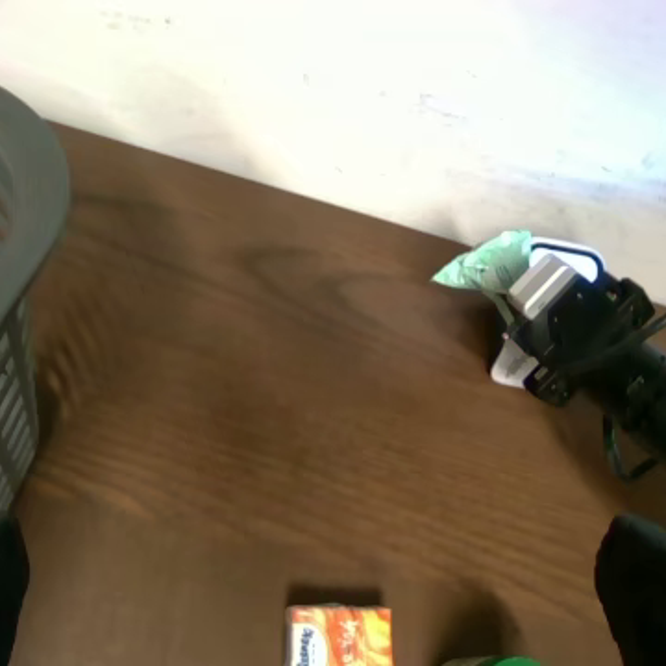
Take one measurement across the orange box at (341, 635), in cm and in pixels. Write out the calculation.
Physical span ≈ 7.0 cm
Edge pixels: (289, 635), (389, 635)
Apparent span = 389 - 289 = 100 px
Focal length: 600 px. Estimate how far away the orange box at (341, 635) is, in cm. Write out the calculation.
Distance = focal length × physical span / apparent span = 600 × 7.0 / 100 = 42.0 cm
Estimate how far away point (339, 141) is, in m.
0.570
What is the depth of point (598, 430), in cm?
56.8
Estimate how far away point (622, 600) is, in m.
0.090
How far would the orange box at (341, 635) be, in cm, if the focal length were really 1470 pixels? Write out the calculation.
Distance = focal length × physical span / apparent span = 1470 × 7.0 / 100 = 102.9 cm
